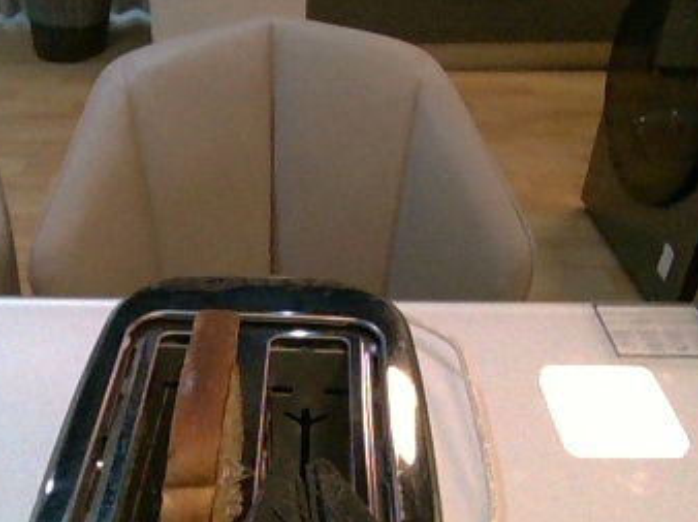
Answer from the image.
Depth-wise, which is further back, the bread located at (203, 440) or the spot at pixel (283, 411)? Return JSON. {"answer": "spot at pixel (283, 411)"}
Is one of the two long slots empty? Yes, one is empty
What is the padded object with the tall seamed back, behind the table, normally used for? Sitting on
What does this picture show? A shiny toaster with a slice of bread in one slot sits on a white table, with a padded chair behind it and dark gripper tips at the bottom edge.
